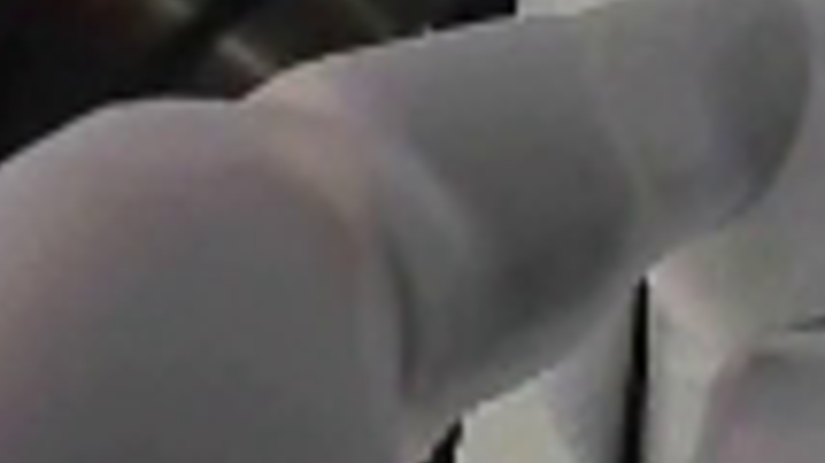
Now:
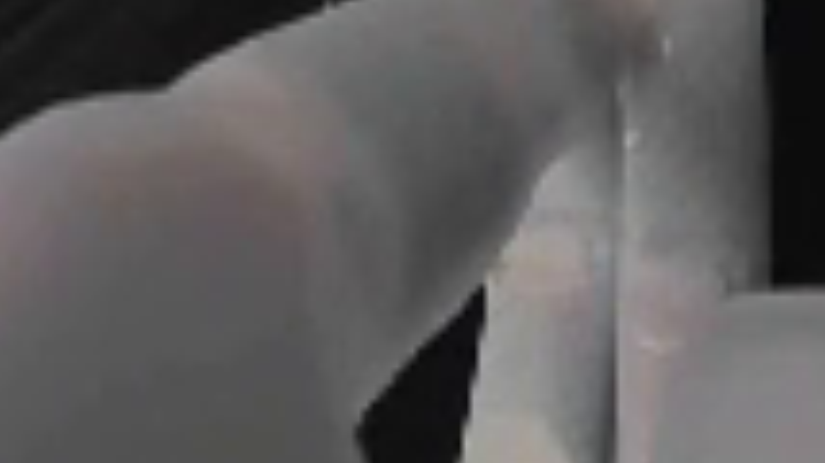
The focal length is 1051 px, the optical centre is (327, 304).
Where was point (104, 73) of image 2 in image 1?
out of view
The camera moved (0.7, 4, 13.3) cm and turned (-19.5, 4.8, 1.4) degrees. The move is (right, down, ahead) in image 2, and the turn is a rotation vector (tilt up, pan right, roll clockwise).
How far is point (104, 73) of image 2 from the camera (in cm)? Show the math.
In image 1: out of view, so can't triangulate
Estimated depth ≈ 111.6 cm
